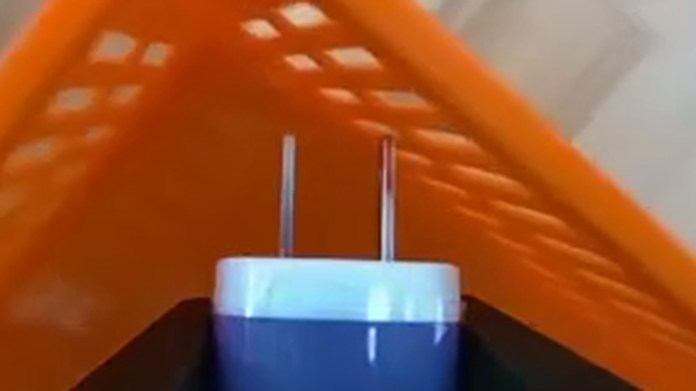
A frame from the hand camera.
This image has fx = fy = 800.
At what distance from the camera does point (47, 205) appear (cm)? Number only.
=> 11.4
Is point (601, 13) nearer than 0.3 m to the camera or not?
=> yes
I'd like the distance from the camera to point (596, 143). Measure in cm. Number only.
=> 13.9
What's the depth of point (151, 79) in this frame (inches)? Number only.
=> 4.5
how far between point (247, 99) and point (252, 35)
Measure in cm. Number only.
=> 1.0
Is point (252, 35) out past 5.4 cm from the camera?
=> yes
